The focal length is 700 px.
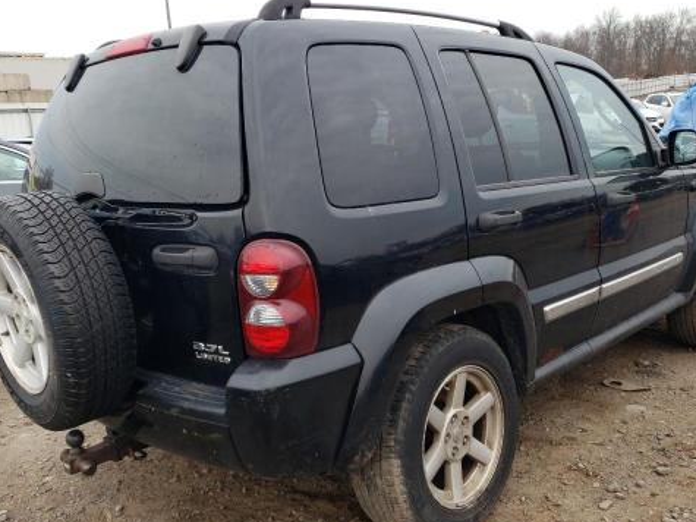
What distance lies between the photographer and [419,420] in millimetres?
2310

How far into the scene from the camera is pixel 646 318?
3.69 m

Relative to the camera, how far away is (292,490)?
2.95m

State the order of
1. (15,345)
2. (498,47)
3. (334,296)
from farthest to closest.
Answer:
(498,47) > (15,345) > (334,296)

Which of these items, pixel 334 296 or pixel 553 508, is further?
pixel 553 508

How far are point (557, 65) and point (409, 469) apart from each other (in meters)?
2.04

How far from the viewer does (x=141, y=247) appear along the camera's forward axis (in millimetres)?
2231

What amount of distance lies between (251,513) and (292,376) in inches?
43.3

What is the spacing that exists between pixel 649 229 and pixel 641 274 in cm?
25

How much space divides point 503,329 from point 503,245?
0.35 meters

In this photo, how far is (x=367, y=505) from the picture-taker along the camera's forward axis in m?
2.40

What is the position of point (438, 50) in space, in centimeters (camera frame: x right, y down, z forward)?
(34, -79, 266)

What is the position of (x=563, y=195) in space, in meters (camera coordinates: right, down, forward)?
(0.90, -0.27, 2.94)

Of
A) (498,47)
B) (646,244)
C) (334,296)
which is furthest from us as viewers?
(646,244)

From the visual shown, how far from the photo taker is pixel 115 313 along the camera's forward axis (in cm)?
216

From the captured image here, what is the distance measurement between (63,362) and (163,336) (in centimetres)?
31

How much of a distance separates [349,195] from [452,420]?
0.92 metres

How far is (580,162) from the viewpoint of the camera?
3.14 meters

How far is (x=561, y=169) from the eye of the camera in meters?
3.04

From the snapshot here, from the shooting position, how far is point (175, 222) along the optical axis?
84.5 inches

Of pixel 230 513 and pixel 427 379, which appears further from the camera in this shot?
pixel 230 513

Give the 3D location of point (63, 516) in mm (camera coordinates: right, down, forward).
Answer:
(-1181, 1062, 2863)
